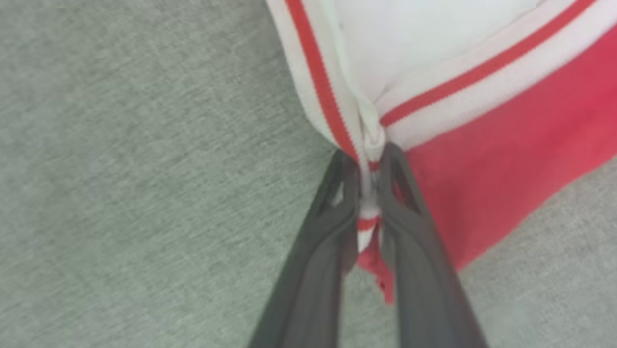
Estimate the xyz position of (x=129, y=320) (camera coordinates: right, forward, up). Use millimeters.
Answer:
(-56, 139, -46)

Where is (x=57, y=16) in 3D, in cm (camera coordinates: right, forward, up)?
(-6.6, 10.9, 4.2)

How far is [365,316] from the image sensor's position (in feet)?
0.428

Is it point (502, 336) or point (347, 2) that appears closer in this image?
point (347, 2)

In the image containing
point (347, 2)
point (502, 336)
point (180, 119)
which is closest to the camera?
point (347, 2)

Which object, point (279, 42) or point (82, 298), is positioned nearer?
point (279, 42)

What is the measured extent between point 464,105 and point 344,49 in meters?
0.036

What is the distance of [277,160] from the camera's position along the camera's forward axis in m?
0.113

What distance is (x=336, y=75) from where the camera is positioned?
98 mm

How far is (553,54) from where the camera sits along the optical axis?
90 millimetres

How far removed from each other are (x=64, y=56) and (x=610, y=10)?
0.483 feet

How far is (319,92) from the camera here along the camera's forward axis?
0.100 metres

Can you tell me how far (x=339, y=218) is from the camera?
0.080 metres

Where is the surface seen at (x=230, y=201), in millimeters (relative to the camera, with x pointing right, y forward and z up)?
(-22, 119, -8)

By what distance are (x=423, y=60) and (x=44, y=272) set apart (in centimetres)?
13.2

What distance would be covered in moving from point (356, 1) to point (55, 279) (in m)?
0.124

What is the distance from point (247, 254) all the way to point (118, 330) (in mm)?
52

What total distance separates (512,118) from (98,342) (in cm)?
14.8

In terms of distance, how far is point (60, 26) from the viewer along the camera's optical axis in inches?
4.31

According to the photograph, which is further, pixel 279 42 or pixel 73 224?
pixel 73 224

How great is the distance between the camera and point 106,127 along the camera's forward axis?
117 millimetres

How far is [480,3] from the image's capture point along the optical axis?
0.293ft

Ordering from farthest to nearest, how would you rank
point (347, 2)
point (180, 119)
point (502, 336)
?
point (502, 336), point (180, 119), point (347, 2)
